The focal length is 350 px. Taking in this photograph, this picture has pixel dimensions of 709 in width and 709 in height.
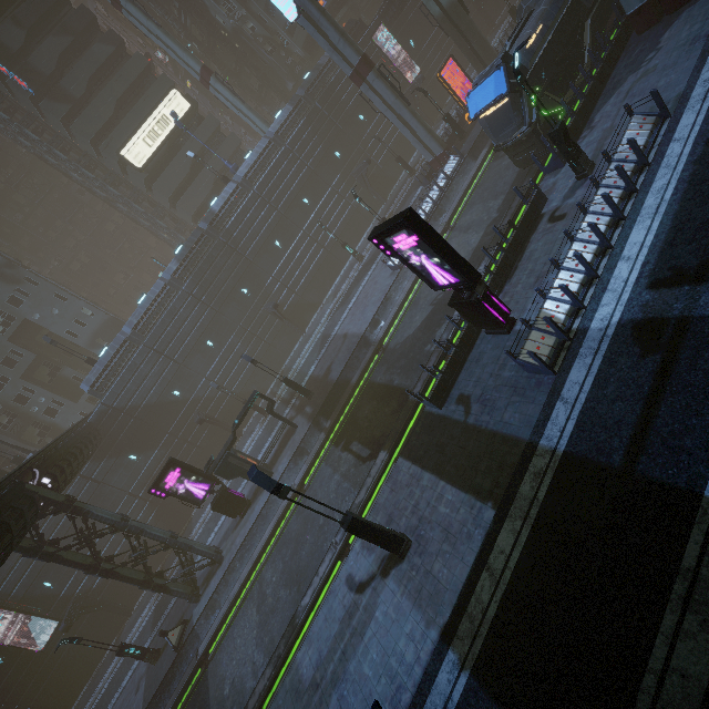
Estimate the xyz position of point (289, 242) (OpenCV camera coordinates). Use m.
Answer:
(-6.76, -11.74, 37.00)

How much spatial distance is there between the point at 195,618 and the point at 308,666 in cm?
1287

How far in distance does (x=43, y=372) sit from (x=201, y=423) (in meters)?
25.5

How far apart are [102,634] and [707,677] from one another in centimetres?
4287

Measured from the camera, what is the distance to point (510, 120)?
19594 mm

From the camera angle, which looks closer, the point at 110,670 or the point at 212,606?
the point at 212,606

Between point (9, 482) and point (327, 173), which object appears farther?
point (327, 173)

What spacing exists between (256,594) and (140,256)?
64418mm

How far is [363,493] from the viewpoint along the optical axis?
50.8 ft

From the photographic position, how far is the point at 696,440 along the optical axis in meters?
7.25

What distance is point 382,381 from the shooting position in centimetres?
2105

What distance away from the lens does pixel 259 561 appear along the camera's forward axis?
66.9ft

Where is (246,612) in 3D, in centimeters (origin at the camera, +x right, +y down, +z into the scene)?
(-583, 1390, 1912)

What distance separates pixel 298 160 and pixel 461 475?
3645cm

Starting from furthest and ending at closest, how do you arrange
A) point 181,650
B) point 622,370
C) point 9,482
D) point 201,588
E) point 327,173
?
point 327,173 → point 201,588 → point 181,650 → point 9,482 → point 622,370

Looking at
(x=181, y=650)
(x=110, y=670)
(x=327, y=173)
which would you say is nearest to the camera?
(x=181, y=650)

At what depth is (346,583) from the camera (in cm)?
1287

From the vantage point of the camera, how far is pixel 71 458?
23.2 meters

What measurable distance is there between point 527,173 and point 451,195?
8163 mm

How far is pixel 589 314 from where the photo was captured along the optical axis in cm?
1091

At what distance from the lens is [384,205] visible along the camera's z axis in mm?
40250

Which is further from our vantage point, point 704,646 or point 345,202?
point 345,202

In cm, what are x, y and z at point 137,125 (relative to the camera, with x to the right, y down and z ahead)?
(-2453, -2591, 4016)
